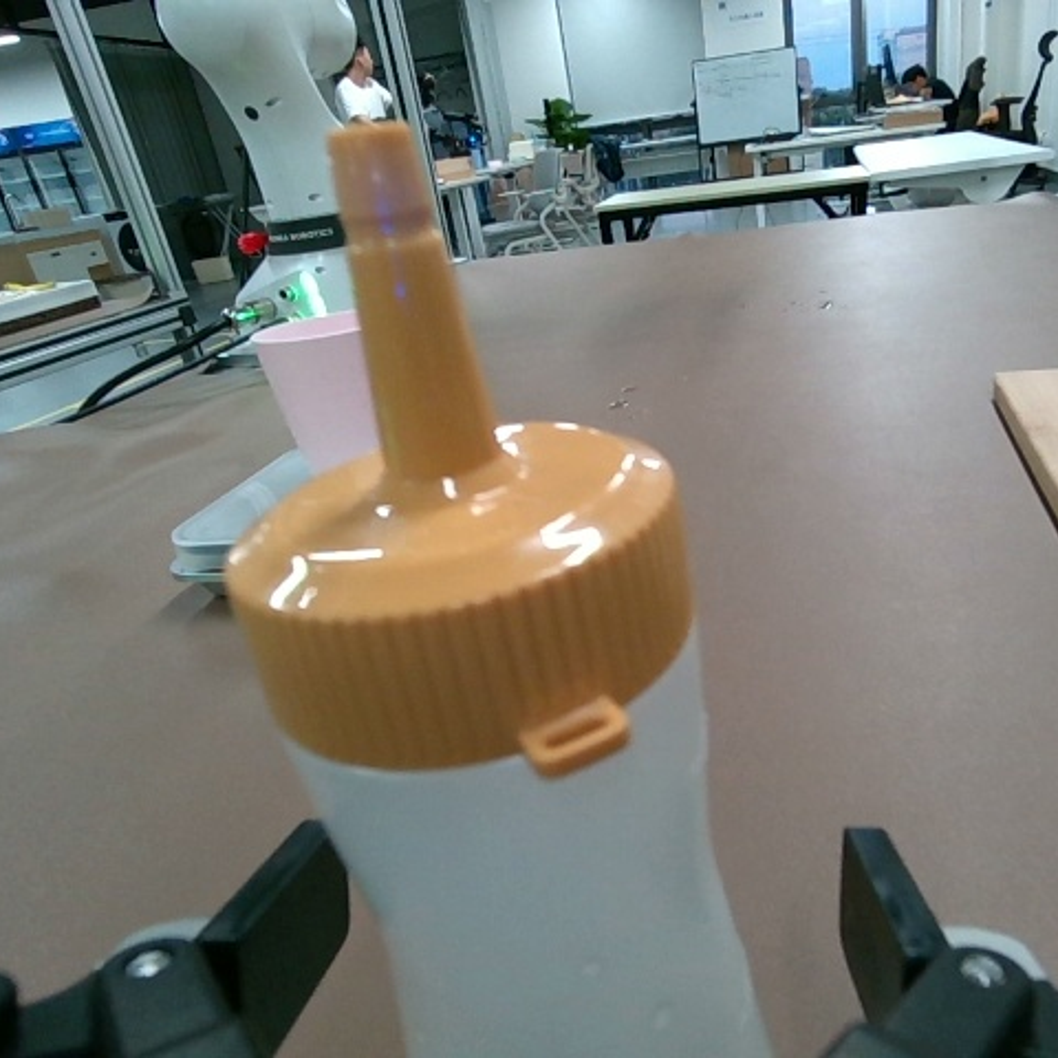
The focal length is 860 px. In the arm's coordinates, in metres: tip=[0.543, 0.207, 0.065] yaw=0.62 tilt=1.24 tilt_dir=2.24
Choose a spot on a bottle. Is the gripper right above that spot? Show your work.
Bottle: pixel (463, 607)
Going straight down, the gripper lands: below the picture
Gap right in the picture ≈ 0.005 m
Gap up in the picture ≈ -0.058 m (as if seen from straight overhead; perspective puts the point's pixel above the landing spot)
Picture right, in the arm's axes = (cos(yaw), sin(yaw)) = (cos(0.62), sin(0.62)) = (0.814, 0.581)
Picture up, in the arm's axes = (-sin(yaw), cos(yaw)) = (-0.581, 0.814)
Move = gap right × picture right + gap up × picture up = 0.005 × (0.814, 0.581) + (-0.058) × (-0.581, 0.814) = (0.038, -0.044) m
Goal = tip + move = (0.543, 0.207) + (0.038, -0.044) = (0.581, 0.163) m
Length of the move = √(0.038² + (-0.044)²) = 0.058 m
Lined up (within 0.02 m)? 0.058 ≥ 0.02, so no
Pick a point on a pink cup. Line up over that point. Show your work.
Pink cup: pixel (311, 358)
Going straight down, the gripper lands: below the picture
Gap right in the picture ≈ -0.153 m
Gap up in the picture ≈ 0.293 m
Picture right, in the arm's axes = (cos(yaw), sin(yaw)) = (cos(0.62), sin(0.62)) = (0.814, 0.581)
Picture up, in the arm's axes = (-sin(yaw), cos(yaw)) = (-0.581, 0.814)
Move = gap right × picture right + gap up × picture up = -0.153 × (0.814, 0.581) + 0.293 × (-0.581, 0.814) = (-0.295, 0.150) m
Goal = tip + move = (0.543, 0.207) + (-0.295, 0.150) = (0.248, 0.357) m
Length of the move = √((-0.295)² + 0.150²) = 0.331 m
Lined up already (within 0.02 m)? 0.331 ≥ 0.02, so no
